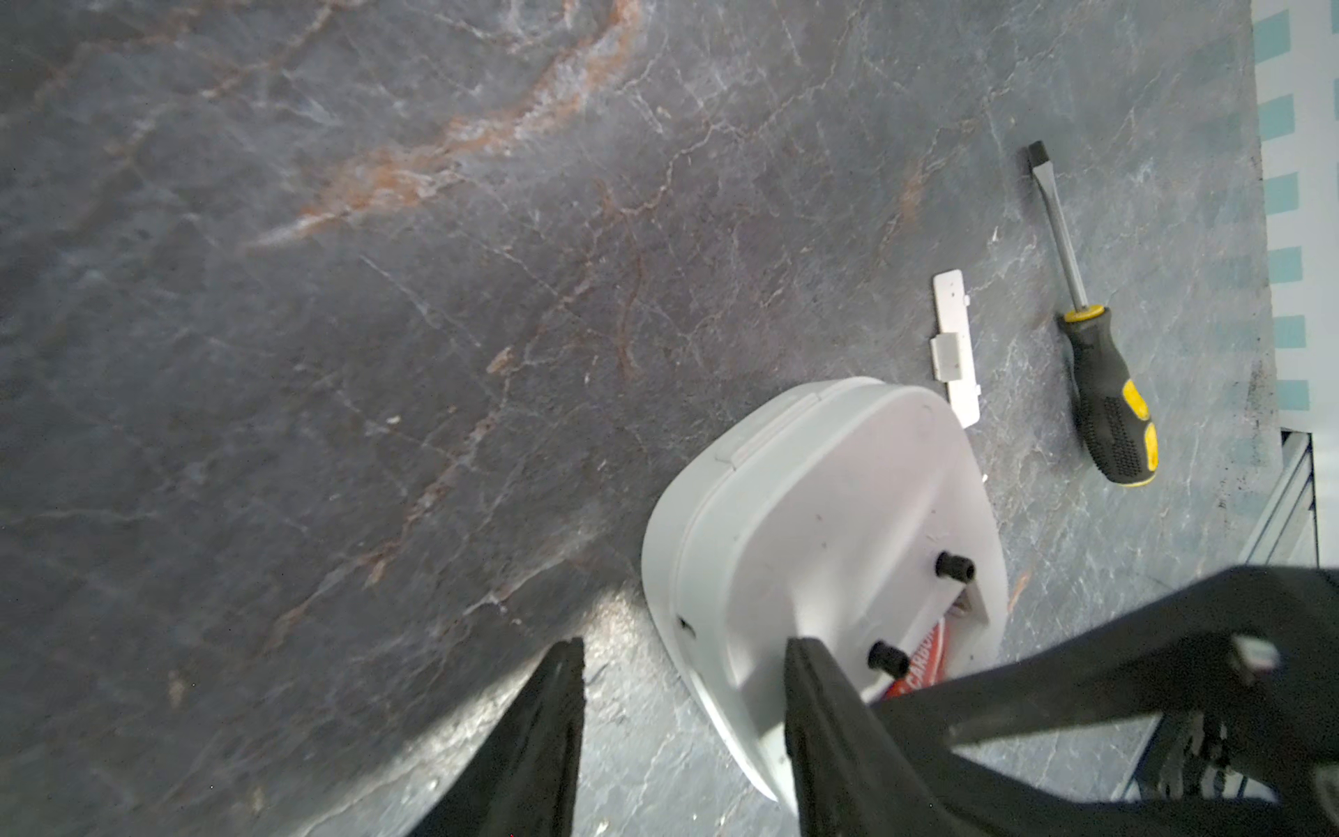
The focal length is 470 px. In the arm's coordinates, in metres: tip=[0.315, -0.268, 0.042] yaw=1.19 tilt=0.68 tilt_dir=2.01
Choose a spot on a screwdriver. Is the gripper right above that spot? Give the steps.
Screwdriver: pixel (1118, 431)
Going straight down, the gripper lands at: (620, 615)
Gap right in the picture ≈ 0.237 m
Gap up in the picture ≈ 0.040 m
Picture right, in the arm's axes = (cos(yaw), sin(yaw)) = (cos(1.19), sin(1.19)) = (0.372, 0.928)
Picture up, in the arm's axes = (-sin(yaw), cos(yaw)) = (-0.928, 0.372)
Move = gap right × picture right + gap up × picture up = 0.237 × (0.372, 0.928) + 0.040 × (-0.928, 0.372) = (0.051, 0.235) m
Goal = tip + move = (0.315, -0.268) + (0.051, 0.235) = (0.366, -0.033) m
Length of the move = √(0.051² + 0.235²) = 0.240 m
Lined up (within 0.02 m)? 0.240 ≥ 0.02, so no
